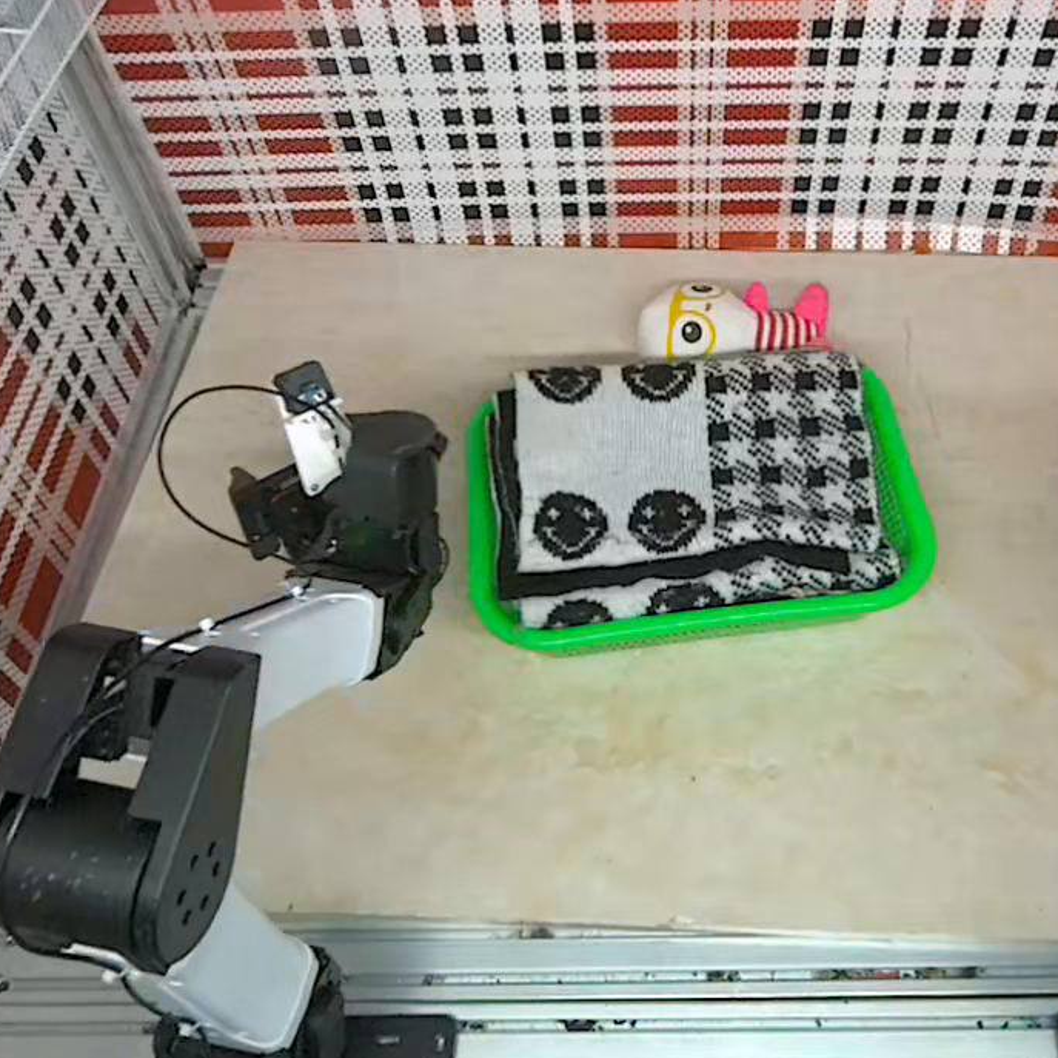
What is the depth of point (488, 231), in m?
1.274
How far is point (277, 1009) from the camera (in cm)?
62.6
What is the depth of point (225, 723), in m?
0.479
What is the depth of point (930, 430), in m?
1.109
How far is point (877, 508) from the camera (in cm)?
91.8
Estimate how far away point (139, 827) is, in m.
0.460
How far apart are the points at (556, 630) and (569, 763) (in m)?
0.118
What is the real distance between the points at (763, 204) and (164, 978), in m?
0.965
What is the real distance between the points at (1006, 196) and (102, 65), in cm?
92.8
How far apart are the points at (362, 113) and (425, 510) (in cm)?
53.1
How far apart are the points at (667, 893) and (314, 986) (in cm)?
27.1
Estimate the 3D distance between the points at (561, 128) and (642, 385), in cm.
33.8
